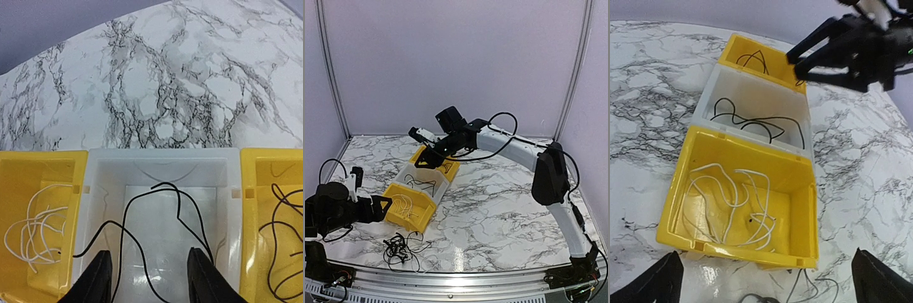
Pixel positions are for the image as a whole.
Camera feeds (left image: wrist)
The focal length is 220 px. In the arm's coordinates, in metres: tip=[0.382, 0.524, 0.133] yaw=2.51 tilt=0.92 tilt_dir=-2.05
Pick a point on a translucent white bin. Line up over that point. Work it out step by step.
Translucent white bin: at (159, 153)
Where the gripper would land: (173, 252)
Gap right in the picture ≈ 0.001 m
Gap up in the picture ≈ 0.074 m
Picture right, in the arm's axes = (cos(yaw), sin(yaw)) = (cos(2.51), sin(2.51)) = (-0.807, 0.590)
Picture up, in the arm's axes = (-sin(yaw), cos(yaw)) = (-0.590, -0.807)
Move = gap right × picture right + gap up × picture up = 0.001 × (-0.807, 0.590) + 0.074 × (-0.590, -0.807) = (-0.044, -0.059) m
New position = tip + move = (0.382, 0.524) + (-0.044, -0.059) = (0.338, 0.465) m
Length of the move = √((-0.044)² + (-0.059)²) = 0.074 m
Lined up before moving (within 0.02 m)? 0.074 ≥ 0.02, so no
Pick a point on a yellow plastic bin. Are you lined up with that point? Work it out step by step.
Yellow plastic bin: at (15, 164)
Where the gripper would land: (173, 252)
Gap right in the picture ≈ -0.155 m
Gap up in the picture ≈ 0.081 m
Picture right, in the arm's axes = (cos(yaw), sin(yaw)) = (cos(2.51), sin(2.51)) = (-0.807, 0.590)
Picture up, in the arm's axes = (-sin(yaw), cos(yaw)) = (-0.590, -0.807)
Move = gap right × picture right + gap up × picture up = -0.155 × (-0.807, 0.590) + 0.081 × (-0.590, -0.807) = (0.077, -0.157) m
New position = tip + move = (0.382, 0.524) + (0.077, -0.157) = (0.459, 0.367) m
Length of the move = √(0.077² + (-0.157)²) = 0.175 m
Lined up (within 0.02 m)? 0.175 ≥ 0.02, so no
